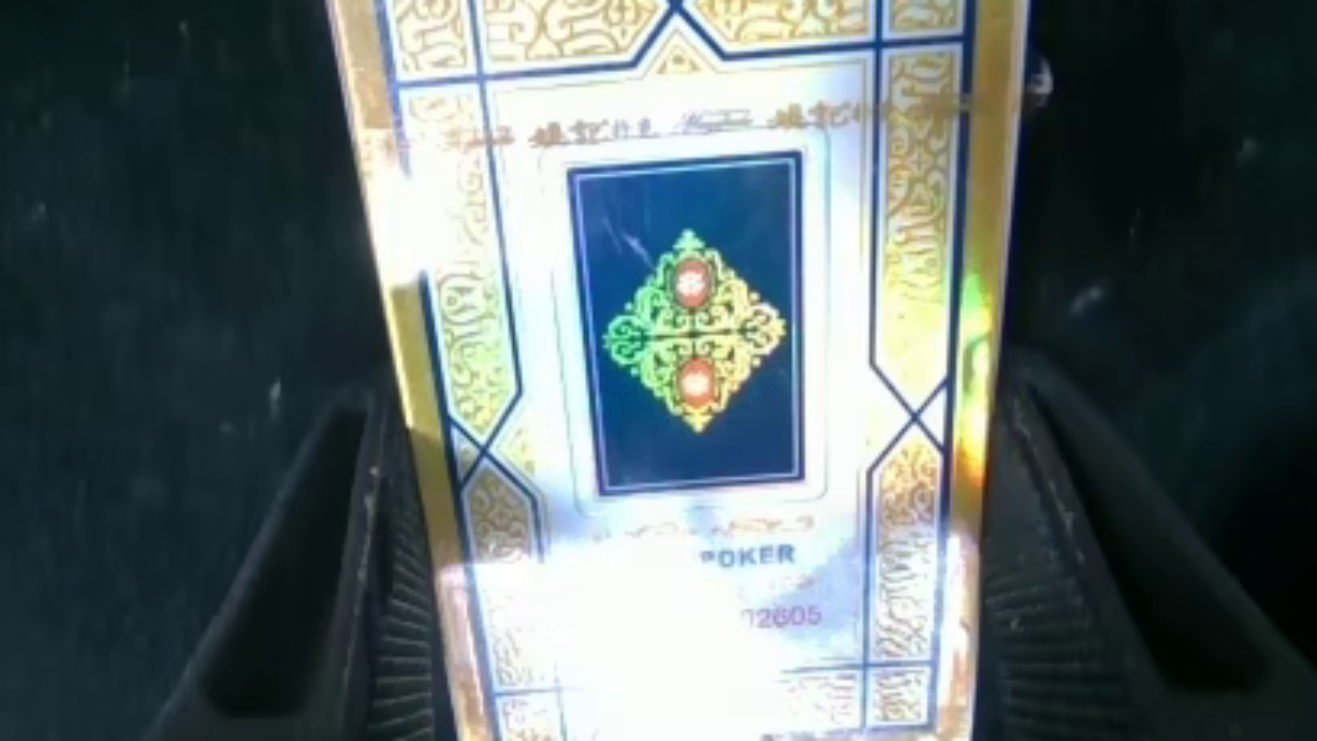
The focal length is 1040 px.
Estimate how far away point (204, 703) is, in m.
0.08
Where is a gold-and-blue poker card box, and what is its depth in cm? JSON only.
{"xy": [677, 69], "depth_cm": 9.4}
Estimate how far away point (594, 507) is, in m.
0.11
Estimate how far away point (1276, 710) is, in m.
0.08
